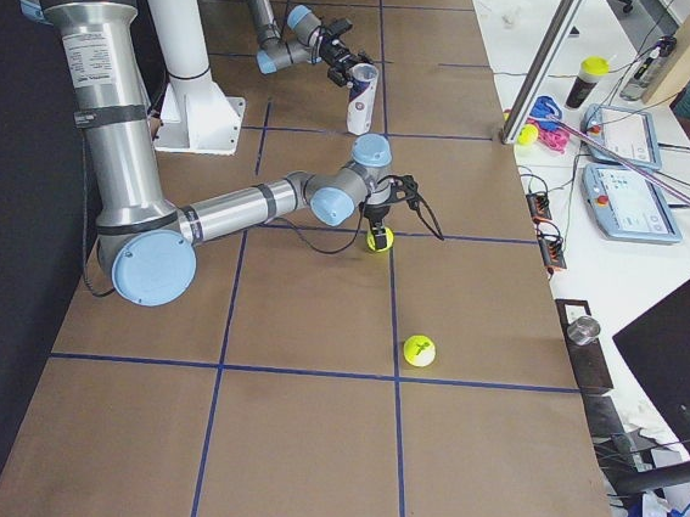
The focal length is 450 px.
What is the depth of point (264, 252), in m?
1.199
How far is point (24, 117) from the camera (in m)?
0.996
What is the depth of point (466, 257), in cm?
119.5
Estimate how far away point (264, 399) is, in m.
0.980
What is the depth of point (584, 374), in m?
1.047
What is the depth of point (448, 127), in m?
1.486
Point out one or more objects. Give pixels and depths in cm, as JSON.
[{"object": "dark bottle with yellow lid", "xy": [592, 68], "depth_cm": 156.4}, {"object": "pink and blue cloth pile", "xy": [547, 113], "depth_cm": 164.3}, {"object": "small metal cup", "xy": [582, 331], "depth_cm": 108.0}, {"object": "black monitor", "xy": [661, 343], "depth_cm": 87.8}]
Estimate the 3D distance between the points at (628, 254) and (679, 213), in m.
0.261
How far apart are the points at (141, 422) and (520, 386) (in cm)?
82.7
